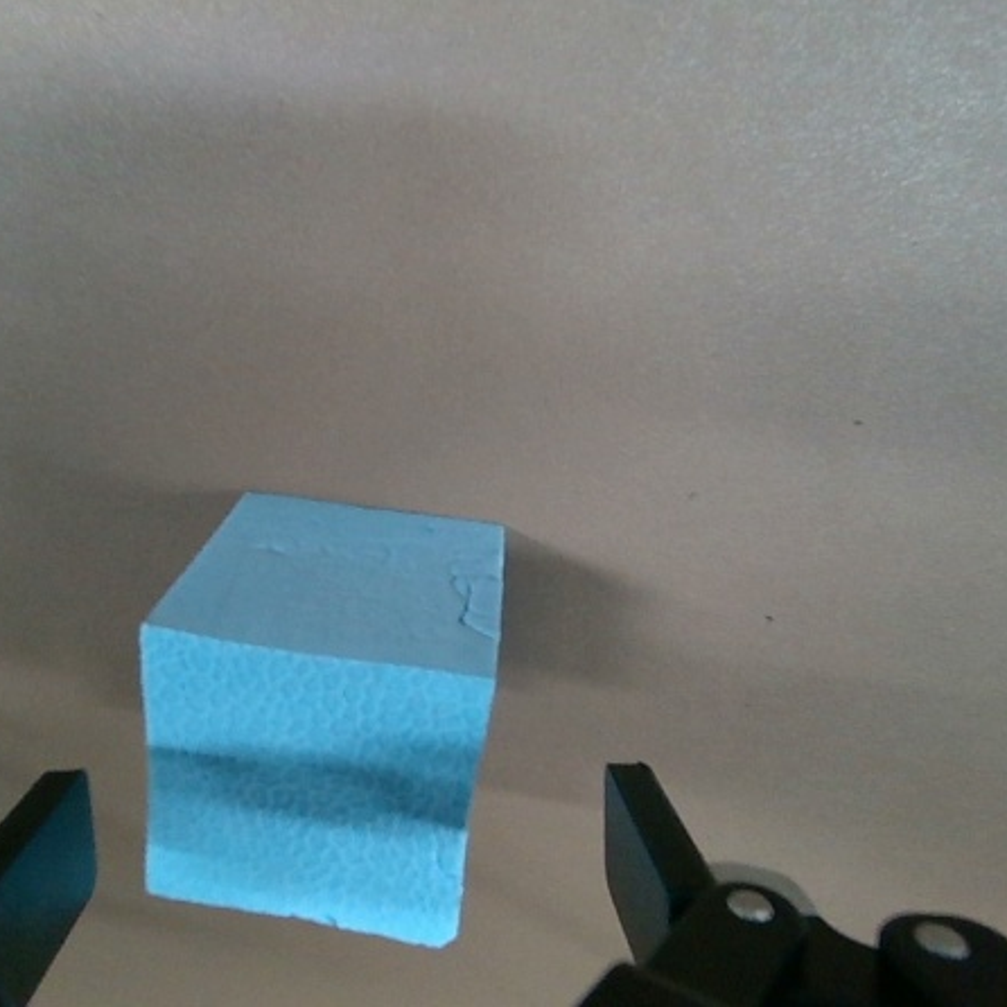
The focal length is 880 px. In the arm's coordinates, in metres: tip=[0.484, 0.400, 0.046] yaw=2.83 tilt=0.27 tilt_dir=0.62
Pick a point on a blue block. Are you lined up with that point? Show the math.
Blue block: at (321, 748)
Spot straight below the gripper: (350, 786)
Error right in the image ≈ -0.002 m
Error up in the image ≈ 0.018 m
Image right, in the arm's axes = (cos(yaw), sin(yaw)) = (cos(2.83), sin(2.83)) = (-0.952, 0.307)
Image up, in the arm's axes = (-sin(yaw), cos(yaw)) = (-0.307, -0.952)
Move = error right × image right + error up × image up = -0.002 × (-0.952, 0.307) + 0.018 × (-0.307, -0.952) = (-0.004, -0.018) m
Target = tip + move = (0.484, 0.400) + (-0.004, -0.018) = (0.480, 0.382) m
Distance to move = √((-0.004)² + (-0.018)²) = 0.018 m
Lined up (within 0.02 m)? 0.018 < 0.02, so yes
